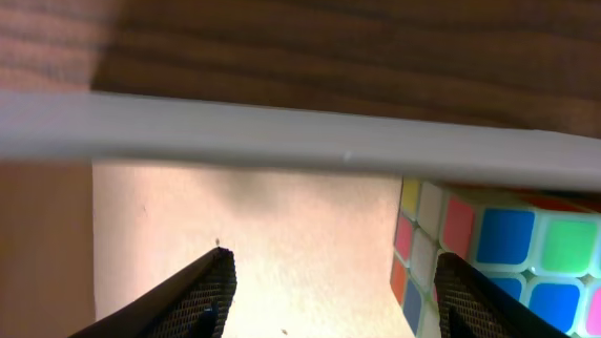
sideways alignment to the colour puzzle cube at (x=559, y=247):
right: 6.3 cm
